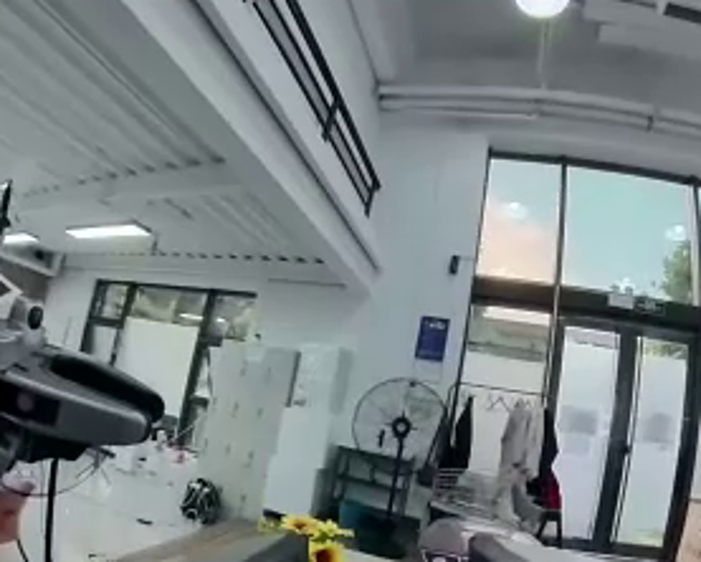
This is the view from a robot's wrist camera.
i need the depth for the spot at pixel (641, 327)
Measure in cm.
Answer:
Approx. 340.7 centimeters.
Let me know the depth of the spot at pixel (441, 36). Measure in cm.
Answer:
Approx. 457.9 centimeters.
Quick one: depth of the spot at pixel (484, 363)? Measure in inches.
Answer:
Approx. 148.7 inches.
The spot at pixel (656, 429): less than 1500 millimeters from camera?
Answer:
No.
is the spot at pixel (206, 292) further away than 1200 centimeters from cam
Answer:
No.
